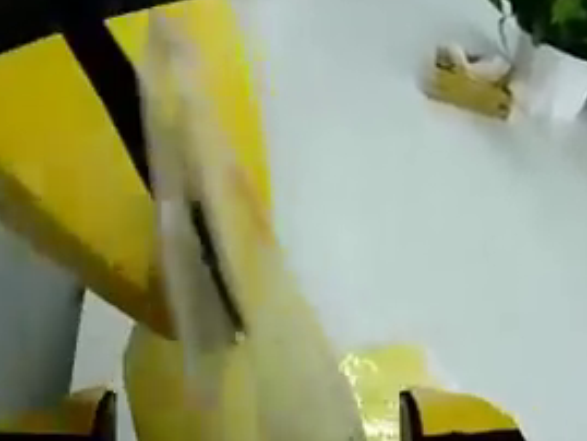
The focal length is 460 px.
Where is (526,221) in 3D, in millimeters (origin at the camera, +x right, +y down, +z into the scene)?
(280, 5, 501)

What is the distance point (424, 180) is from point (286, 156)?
172mm

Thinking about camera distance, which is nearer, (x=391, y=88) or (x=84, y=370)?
(x=84, y=370)

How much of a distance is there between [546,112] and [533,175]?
161 mm

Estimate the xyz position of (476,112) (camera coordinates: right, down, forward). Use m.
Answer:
(0.285, -0.162, 0.656)

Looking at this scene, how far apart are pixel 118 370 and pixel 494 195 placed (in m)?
0.459

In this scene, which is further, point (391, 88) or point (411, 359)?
point (391, 88)

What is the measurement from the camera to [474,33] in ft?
2.926

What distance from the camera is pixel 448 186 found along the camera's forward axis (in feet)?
1.763

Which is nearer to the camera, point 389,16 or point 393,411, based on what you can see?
point 393,411

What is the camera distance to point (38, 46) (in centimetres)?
5.7

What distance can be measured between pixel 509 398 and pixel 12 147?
412mm

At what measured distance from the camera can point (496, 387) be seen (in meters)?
0.360

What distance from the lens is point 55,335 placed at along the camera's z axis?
379mm

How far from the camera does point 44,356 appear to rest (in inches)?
14.23

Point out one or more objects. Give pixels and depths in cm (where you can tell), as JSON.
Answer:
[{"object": "counter", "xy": [583, 245], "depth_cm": 47.5}, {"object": "yellow bagged block", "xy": [249, 431]}]

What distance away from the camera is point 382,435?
0.294 metres

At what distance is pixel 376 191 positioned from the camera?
20.78 inches
